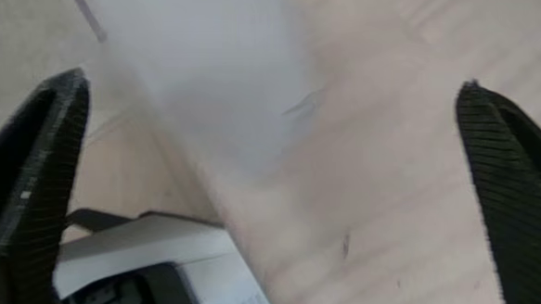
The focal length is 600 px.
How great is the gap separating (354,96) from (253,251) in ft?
0.285

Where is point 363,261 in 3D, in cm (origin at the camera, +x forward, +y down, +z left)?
(24.1, 4.3, -3.6)

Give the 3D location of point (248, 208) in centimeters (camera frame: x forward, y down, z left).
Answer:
(26.5, 2.4, 1.0)

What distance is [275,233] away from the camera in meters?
0.257

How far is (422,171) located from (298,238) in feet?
0.195

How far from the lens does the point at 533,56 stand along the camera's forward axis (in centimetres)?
26.8

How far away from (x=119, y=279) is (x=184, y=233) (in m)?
0.123

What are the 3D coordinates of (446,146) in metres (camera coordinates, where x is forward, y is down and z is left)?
(0.260, -0.003, -0.074)

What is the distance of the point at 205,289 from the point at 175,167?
0.460 meters

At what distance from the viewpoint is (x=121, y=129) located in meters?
1.340

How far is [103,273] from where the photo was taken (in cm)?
87.9

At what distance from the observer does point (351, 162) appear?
0.265 m

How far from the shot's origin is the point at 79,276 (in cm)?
88.4

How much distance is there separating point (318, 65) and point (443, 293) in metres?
0.124

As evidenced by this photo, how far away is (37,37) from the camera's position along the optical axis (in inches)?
61.42

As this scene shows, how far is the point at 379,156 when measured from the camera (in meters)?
0.264

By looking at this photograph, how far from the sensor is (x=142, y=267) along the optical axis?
0.870 metres

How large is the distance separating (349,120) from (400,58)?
0.042 m
